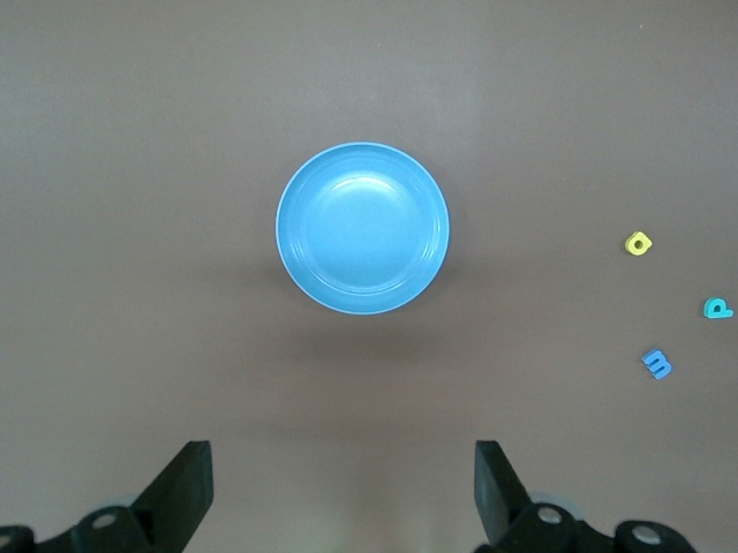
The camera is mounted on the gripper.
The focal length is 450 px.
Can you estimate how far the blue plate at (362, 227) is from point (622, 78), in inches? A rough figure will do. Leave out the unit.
13
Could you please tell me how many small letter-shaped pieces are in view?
Three pieces
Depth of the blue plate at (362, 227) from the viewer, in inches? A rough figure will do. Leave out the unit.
21
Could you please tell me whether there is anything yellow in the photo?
Yes, there is a small yellow piece on the right side.
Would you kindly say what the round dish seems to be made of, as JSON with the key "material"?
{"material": "plastic"}
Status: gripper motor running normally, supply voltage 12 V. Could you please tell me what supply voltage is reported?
The reported supply voltage is 12 V.
